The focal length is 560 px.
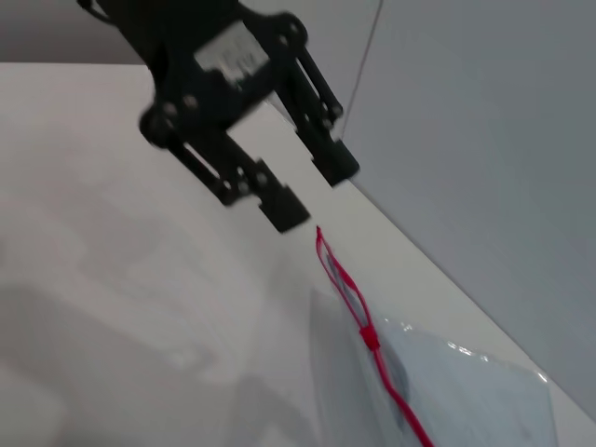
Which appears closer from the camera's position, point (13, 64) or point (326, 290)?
point (326, 290)

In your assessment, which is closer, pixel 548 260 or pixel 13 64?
pixel 548 260

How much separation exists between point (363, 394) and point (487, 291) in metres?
0.169

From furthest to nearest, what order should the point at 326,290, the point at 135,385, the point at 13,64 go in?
the point at 13,64, the point at 326,290, the point at 135,385

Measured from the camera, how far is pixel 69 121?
0.590m

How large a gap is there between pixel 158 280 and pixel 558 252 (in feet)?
0.999

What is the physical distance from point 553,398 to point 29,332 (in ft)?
1.241

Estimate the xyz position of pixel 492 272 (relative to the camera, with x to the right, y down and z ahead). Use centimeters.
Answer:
(16.1, 4.1, 48.7)

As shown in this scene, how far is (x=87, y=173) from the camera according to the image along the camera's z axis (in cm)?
52.2

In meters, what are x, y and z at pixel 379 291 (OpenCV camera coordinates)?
(0.065, 0.058, 0.485)

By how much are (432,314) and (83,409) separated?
0.920 ft

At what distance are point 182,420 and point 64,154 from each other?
31.2 cm

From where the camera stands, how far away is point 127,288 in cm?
41.8

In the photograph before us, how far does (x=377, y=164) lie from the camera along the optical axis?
0.590 m

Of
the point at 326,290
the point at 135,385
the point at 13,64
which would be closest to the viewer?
the point at 135,385

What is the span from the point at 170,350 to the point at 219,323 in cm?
4.3

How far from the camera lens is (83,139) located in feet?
1.866

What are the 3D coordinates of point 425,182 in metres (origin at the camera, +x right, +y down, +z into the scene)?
(0.115, -0.040, 0.536)

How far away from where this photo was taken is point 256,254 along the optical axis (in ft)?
1.592

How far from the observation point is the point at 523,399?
426 millimetres

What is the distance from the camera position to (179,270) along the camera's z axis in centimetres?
44.6

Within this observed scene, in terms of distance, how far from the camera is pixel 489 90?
18.13 inches
